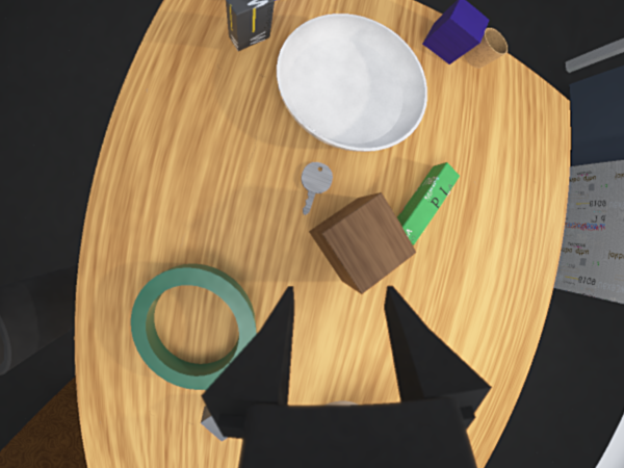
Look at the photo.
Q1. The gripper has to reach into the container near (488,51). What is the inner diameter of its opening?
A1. 31 mm.

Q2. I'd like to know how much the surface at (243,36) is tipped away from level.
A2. 90°.

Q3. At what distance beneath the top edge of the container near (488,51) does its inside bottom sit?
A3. 38 mm.

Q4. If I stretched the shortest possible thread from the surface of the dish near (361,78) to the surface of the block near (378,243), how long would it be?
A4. 35 mm.

